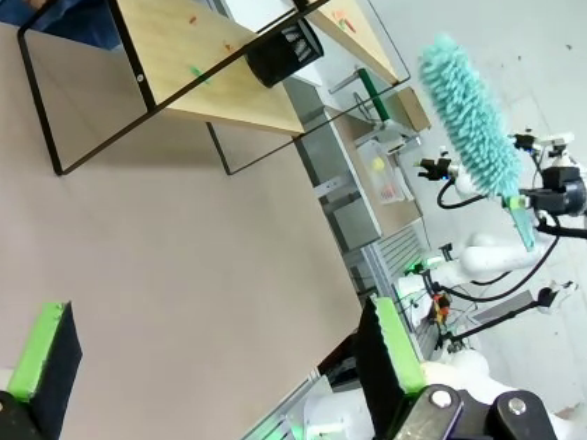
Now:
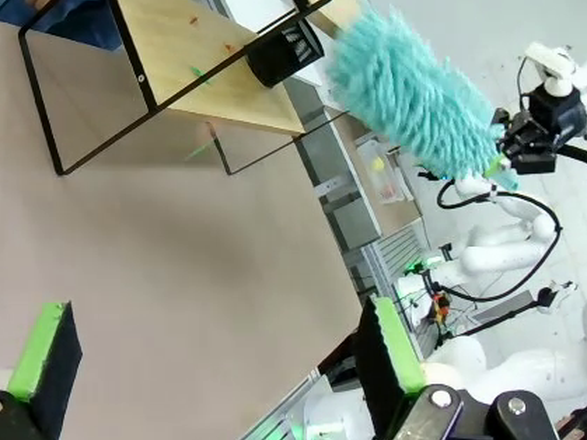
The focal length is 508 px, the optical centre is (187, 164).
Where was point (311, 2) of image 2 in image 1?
[310, 1]
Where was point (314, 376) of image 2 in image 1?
[314, 376]
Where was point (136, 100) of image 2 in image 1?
[135, 99]
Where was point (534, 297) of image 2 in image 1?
[534, 297]
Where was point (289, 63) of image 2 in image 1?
[288, 63]
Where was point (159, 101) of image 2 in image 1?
[157, 101]
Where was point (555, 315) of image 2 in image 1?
[555, 316]
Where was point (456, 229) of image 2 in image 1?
[456, 229]
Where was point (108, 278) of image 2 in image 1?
[107, 278]
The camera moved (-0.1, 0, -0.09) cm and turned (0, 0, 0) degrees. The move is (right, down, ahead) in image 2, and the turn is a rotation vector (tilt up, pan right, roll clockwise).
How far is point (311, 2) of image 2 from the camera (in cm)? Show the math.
Same point in image 1: (310, 1)
Lens distortion: too large to triangulate
Estimated depth ≈ 40.2 cm
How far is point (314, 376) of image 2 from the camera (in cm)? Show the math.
Same point in image 1: (314, 376)
Lens distortion: too large to triangulate
Estimated depth ≈ 109.5 cm
